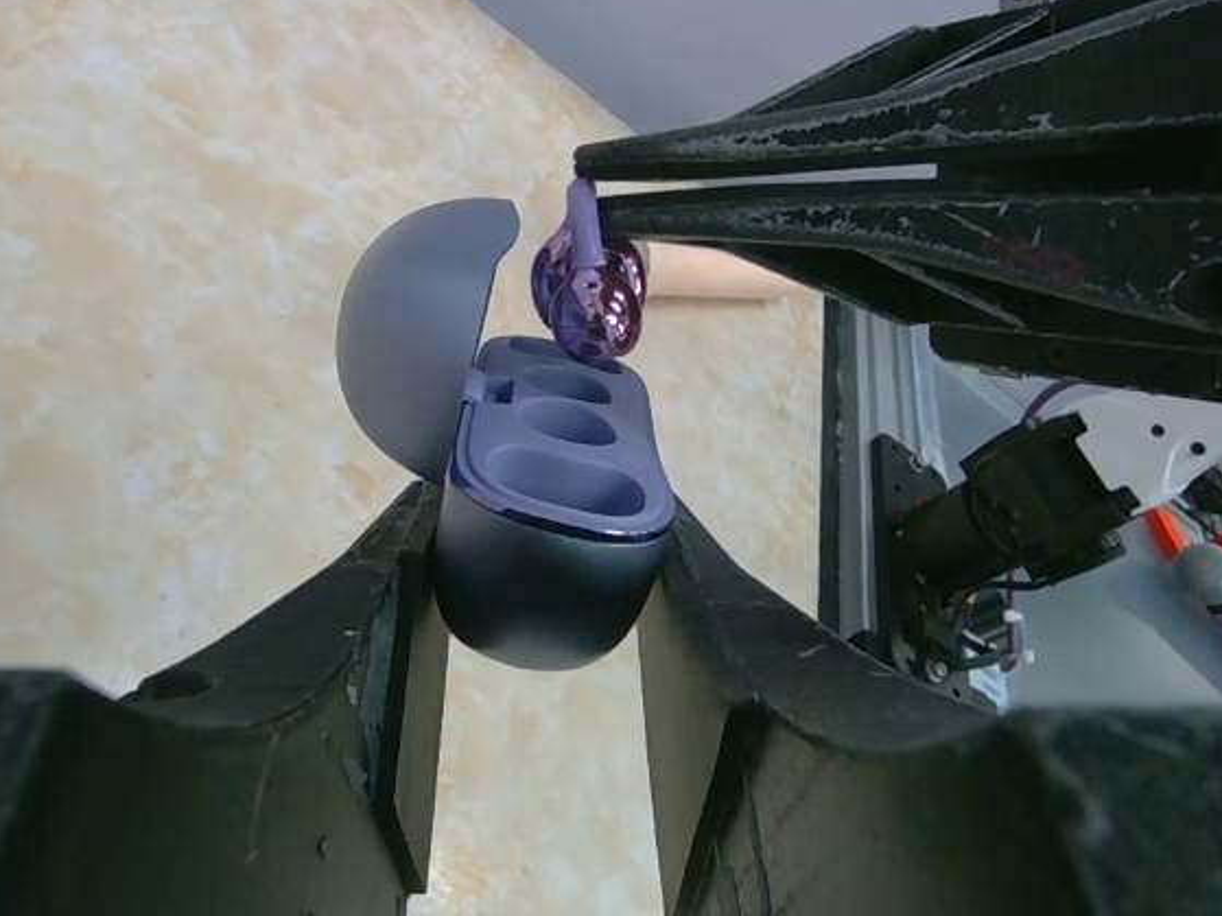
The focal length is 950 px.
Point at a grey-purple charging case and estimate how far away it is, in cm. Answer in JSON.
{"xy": [514, 423], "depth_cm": 11.9}
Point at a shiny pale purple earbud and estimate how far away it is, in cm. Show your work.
Position in the image: (584, 269)
Edges: (589, 182), (589, 359)
Size in pixels = 359 - 182 = 177 px
True size: about 2.5 cm
Depth = focal length * true size / size in pixels = 950 * 2.5 / 177 = 13.4 cm
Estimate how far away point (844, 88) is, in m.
0.158
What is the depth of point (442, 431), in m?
0.129
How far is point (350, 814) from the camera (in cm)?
7.9
